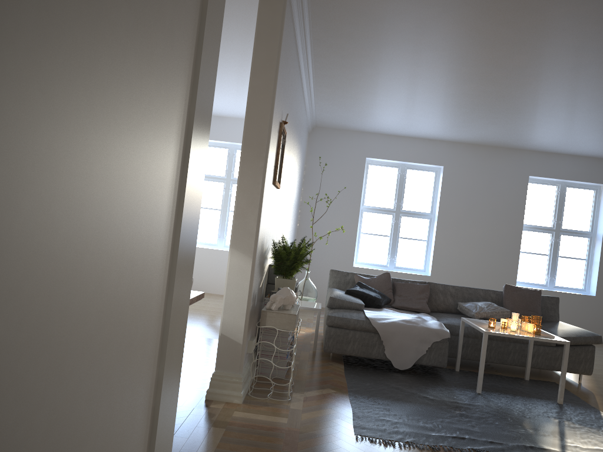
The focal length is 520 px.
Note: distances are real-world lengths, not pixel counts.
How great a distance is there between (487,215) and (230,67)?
4606 mm

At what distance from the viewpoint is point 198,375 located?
3.76 metres

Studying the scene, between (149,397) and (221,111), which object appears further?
(221,111)

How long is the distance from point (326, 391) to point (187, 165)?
301 centimetres

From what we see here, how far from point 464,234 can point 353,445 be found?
5.82m

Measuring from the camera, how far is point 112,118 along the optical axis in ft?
2.26

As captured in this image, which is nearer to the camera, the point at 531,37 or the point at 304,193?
the point at 531,37

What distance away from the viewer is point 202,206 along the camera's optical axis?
8.49 m

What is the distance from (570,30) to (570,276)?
547 cm

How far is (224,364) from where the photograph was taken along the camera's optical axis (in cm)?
331

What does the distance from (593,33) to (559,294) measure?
5191 millimetres

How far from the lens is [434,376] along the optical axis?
14.9 ft

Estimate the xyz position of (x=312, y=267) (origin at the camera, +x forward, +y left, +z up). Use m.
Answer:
(8.15, -0.18, -0.52)

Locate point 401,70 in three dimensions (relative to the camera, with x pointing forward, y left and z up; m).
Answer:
(5.06, -0.97, 1.58)

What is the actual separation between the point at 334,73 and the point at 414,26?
1474mm

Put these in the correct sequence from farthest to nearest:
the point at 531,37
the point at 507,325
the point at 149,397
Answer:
1. the point at 507,325
2. the point at 531,37
3. the point at 149,397

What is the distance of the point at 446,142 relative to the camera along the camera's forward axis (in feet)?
26.5

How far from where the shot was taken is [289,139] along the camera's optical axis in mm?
4853

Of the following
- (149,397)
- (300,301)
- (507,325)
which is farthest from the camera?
(300,301)

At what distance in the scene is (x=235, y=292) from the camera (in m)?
3.31

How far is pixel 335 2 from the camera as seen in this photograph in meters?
3.76

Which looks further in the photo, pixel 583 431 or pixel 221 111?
pixel 221 111

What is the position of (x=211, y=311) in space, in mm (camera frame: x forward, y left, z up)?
(6587, 1133, -969)
